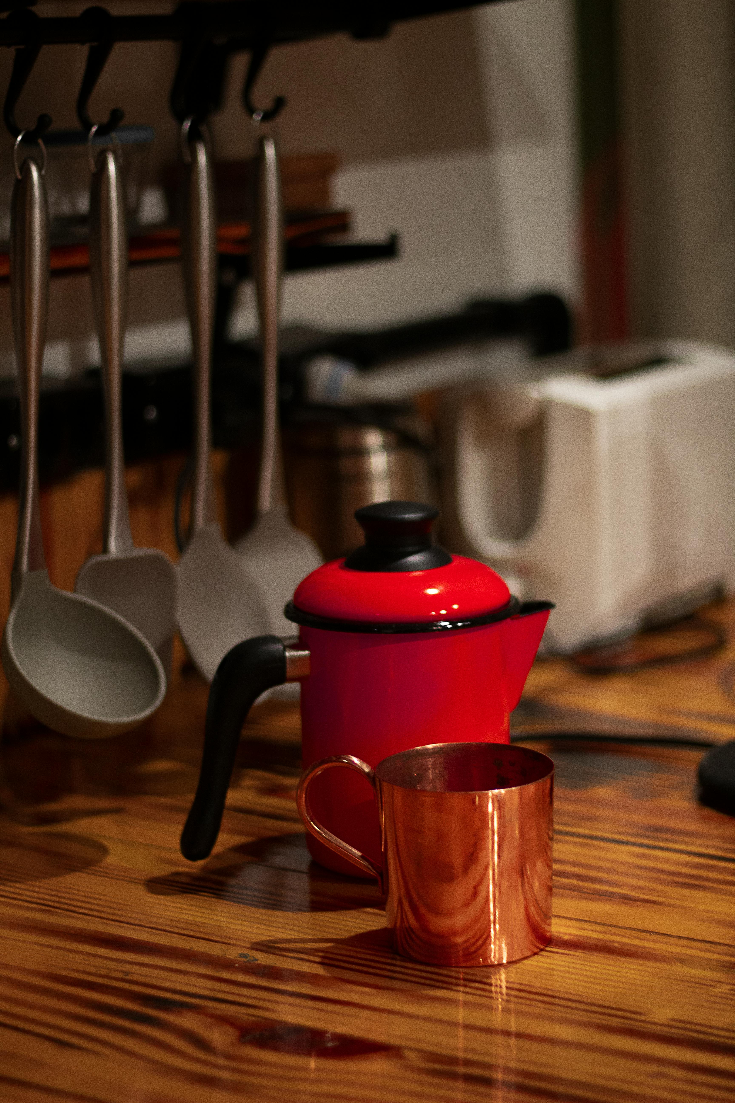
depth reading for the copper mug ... 92.3 cm
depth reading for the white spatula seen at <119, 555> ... 115.1 cm
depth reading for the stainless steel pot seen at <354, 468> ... 138.6 cm
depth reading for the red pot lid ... 99.9 cm
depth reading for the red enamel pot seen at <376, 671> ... 99.5 cm
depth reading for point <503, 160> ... 181.1 cm
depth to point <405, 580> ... 99.7 cm
